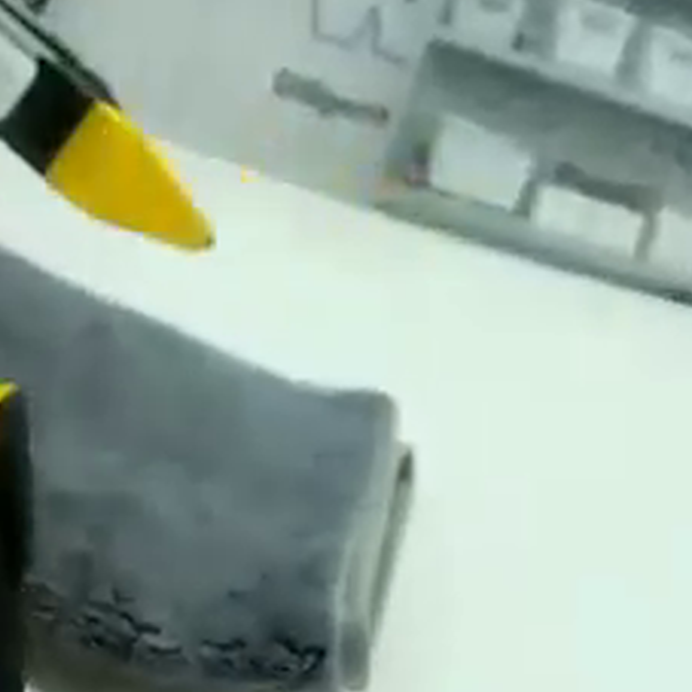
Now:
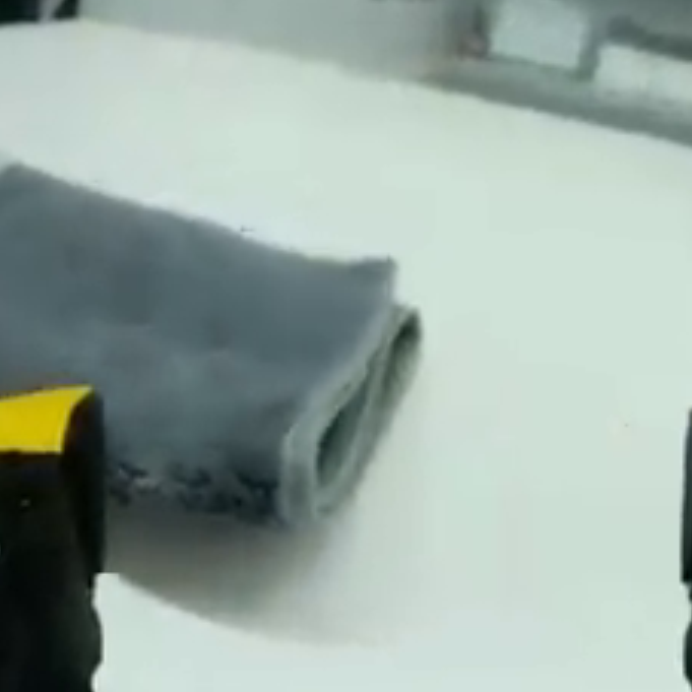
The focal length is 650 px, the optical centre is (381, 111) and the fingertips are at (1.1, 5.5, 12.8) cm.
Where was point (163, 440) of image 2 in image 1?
[173, 586]
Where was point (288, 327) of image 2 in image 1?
[289, 460]
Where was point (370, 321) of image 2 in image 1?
[374, 460]
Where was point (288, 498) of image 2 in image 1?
[340, 667]
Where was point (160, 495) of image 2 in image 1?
[178, 658]
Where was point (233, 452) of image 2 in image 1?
[260, 608]
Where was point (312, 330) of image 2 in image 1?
[315, 466]
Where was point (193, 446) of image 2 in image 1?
[210, 597]
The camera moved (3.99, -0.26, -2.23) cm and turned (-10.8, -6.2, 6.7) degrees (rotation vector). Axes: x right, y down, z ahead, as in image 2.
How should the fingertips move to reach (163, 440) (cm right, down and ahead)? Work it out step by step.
In image 1: (173, 586)
Lens distortion: large, but it mostly cancels out here
With the camera's turn undone = (173, 586) rotated by (10.8, 6.2, -6.7) degrees = (309, 425)
Parallax in x = 309 - 163 = 146 px
Pixels from centre = 309 - 381 = -72 px
Depth = (focal length * move right - pixels from centre * move ahead) / parallax = (650 * 3.99 - (-72) * (-2.23)) / 146 = (2593.5 - 160.56) / 146 = 2432.94 / 146 = 16.7 cm
Right of the camera ~ -6.5 cm
Down from the camera ~ 9.8 cm
From the fingertips = (right, down, depth) - fingertips = (-6.5, 9.8, 16.7) - (1.1, 5.5, 12.8) = (-7.6, 4.3, 3.9) cm
Between the fingers? no
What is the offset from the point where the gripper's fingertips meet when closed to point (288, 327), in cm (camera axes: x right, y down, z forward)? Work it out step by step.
In image 1: (289, 460)
Lens distortion: large, but it mostly cancels out here
With the camera's turn undone = (289, 460) rotated by (10.8, 6.2, -6.7) degrees = (395, 317)
Parallax in x = 395 - 288 = 107 px
Pixels from centre = 395 - 381 = 14 px
Depth = (focal length * move right - pixels from centre * move ahead) / parallax = (650 * 3.99 - 14 * (-2.23)) / 107 = (2593.5 - (-31.22)) / 107 = 2624.72 / 107 = 24.5 cm
Right of the camera ~ -3.7 cm
Down from the camera ~ 8.6 cm
From the fingertips = (right, down, depth) - fingertips = (-3.7, 8.6, 24.5) - (1.1, 5.5, 12.8) = (-4.8, 3.1, 11.7) cm
Between the fingers? no
